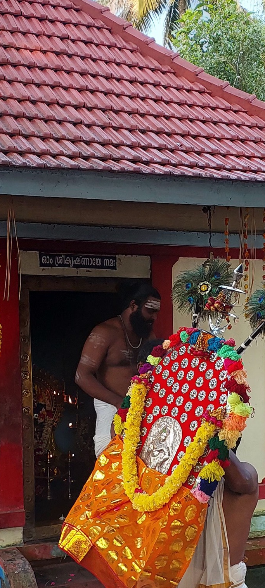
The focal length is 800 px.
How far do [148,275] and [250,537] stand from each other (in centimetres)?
211

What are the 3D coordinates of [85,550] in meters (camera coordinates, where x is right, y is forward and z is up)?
(-0.23, 3.81, -1.26)

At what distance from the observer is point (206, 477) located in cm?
346

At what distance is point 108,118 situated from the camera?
17.2 ft

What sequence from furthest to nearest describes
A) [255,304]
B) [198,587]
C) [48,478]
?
[48,478] > [255,304] > [198,587]

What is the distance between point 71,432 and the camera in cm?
689

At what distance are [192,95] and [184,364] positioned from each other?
2777 millimetres

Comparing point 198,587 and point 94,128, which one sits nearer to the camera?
point 198,587

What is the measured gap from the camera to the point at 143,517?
3.68 m

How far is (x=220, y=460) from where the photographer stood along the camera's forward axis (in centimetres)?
350

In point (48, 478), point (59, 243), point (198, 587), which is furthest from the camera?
point (48, 478)

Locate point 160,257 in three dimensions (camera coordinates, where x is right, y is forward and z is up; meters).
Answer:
(0.21, 5.89, 0.25)

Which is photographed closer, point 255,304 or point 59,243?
point 255,304

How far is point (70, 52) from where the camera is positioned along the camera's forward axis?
19.6 feet

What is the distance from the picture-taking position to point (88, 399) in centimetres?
685

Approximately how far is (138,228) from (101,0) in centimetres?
2245

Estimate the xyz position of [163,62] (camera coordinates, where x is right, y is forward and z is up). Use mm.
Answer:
(251, 6519, 1779)

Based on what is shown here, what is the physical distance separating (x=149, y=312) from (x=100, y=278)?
69 centimetres

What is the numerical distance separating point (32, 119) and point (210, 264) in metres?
1.34

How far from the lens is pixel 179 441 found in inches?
148

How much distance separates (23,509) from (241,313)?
2.20 m

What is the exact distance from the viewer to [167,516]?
3520mm
